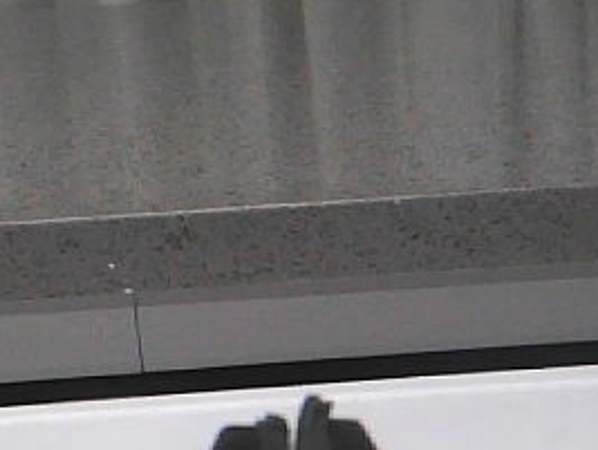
Input: Compute the depth of pixel [195, 401] in camera coordinates. [mm] Digits only.
Output: 533
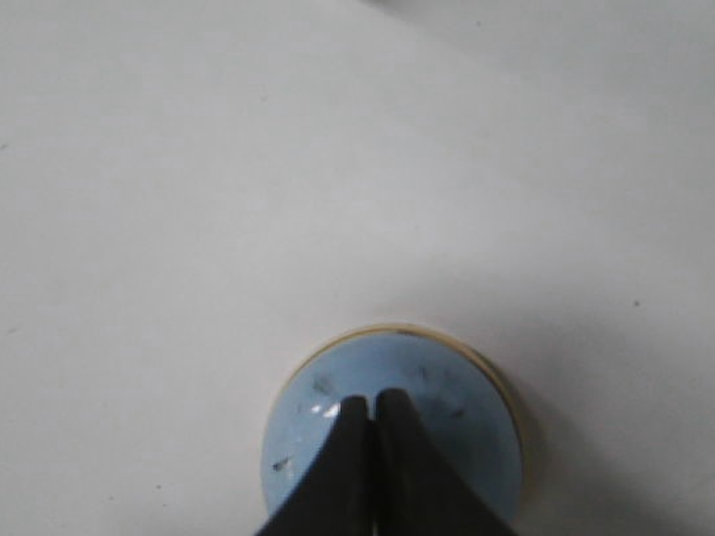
Input: Compute the depth of pixel [329, 212] in camera coordinates. [mm] Digits only.
Output: 174
